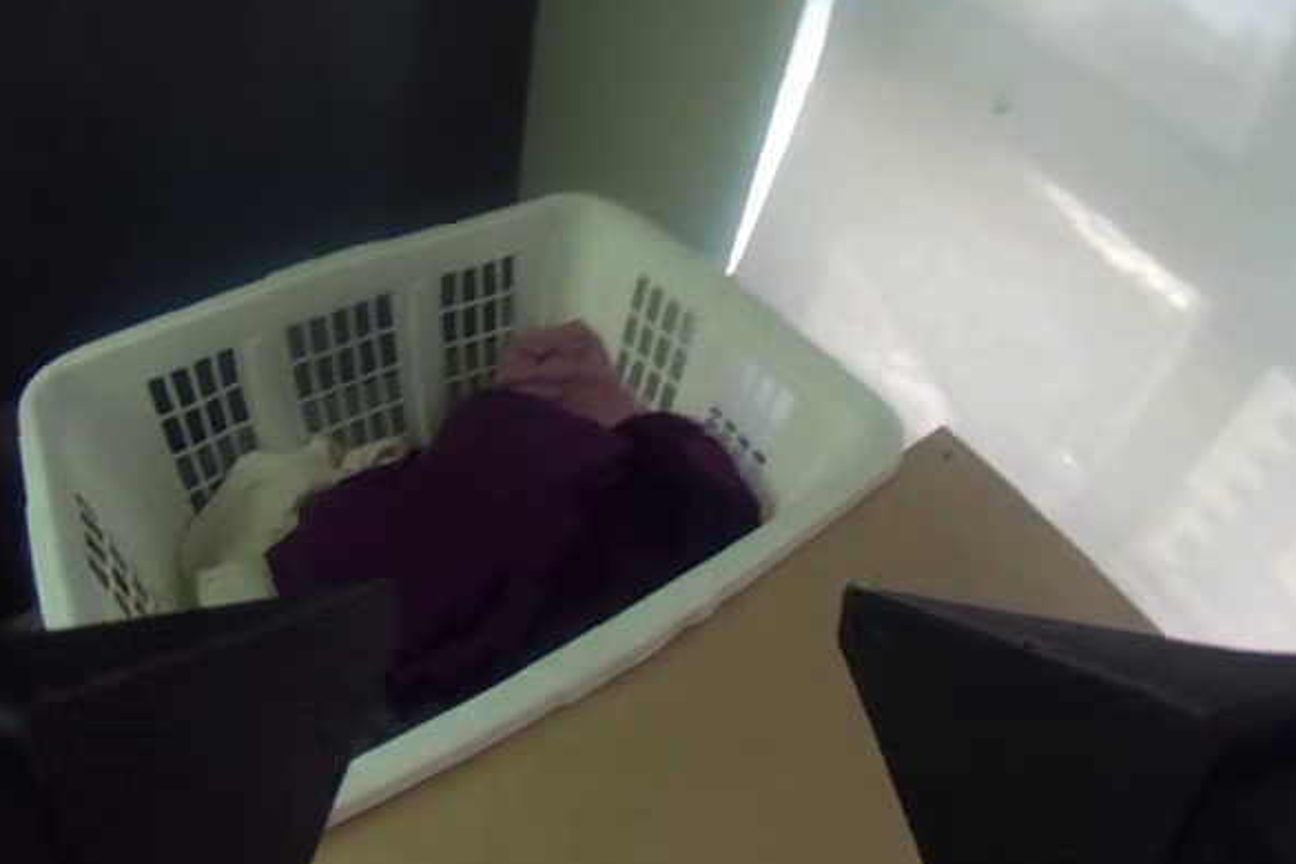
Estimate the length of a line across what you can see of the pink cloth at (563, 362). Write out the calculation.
True size: about 12.6 cm
Endpoints: (508, 341), (628, 388)
Size in the image = sqrt((628 - 508)^2 + (388 - 341)^2) = 129 px
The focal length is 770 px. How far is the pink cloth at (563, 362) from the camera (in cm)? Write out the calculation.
Distance = focal length * true size / size in the image = 770 * 12.6 / 129 = 75.2 cm
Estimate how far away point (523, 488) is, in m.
0.616
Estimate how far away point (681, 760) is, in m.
0.350
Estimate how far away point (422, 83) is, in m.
1.135
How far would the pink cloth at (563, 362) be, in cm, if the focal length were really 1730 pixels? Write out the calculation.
Distance = focal length * true size / size in the image = 1730 * 12.6 / 129 = 169.0 cm
